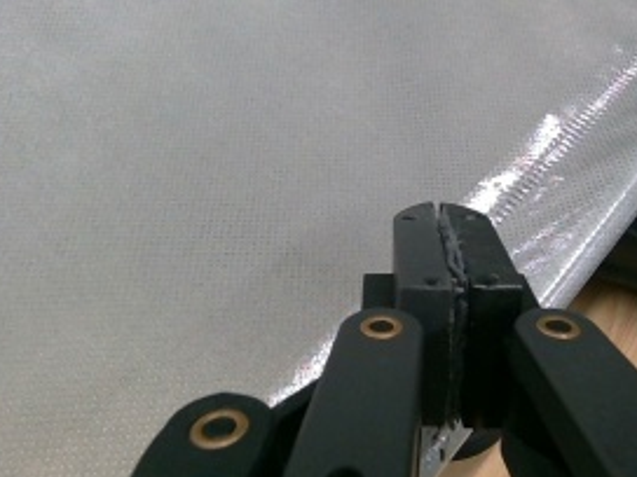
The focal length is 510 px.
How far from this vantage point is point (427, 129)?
182 mm

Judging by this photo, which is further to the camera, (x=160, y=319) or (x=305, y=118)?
(x=305, y=118)

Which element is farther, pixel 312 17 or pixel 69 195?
pixel 312 17

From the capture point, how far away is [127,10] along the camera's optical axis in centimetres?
20.4

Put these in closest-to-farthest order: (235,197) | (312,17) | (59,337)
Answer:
(59,337) → (235,197) → (312,17)

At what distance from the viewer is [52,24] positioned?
0.202m

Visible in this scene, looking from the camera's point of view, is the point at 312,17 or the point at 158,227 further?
the point at 312,17

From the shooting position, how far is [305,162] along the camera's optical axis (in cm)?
17.8

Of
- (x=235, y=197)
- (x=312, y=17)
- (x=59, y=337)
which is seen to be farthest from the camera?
(x=312, y=17)

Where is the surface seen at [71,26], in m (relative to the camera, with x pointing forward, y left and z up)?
(0.202, 0.090, 0.079)

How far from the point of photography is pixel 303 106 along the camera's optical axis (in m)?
0.188

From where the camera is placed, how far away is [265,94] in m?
0.190

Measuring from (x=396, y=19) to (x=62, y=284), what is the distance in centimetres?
15.3

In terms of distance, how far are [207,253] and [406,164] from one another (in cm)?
7.3

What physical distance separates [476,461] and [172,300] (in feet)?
0.644

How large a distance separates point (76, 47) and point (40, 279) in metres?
0.090

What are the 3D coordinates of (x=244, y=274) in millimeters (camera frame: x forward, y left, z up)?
(160, 22, -11)

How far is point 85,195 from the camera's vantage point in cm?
17.3

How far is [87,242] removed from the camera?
166mm

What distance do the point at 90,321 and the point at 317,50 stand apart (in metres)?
0.124

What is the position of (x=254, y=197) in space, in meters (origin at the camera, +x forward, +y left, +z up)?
(0.172, 0.020, 0.013)

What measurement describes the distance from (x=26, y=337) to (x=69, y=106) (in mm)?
83

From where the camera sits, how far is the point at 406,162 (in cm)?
17.8
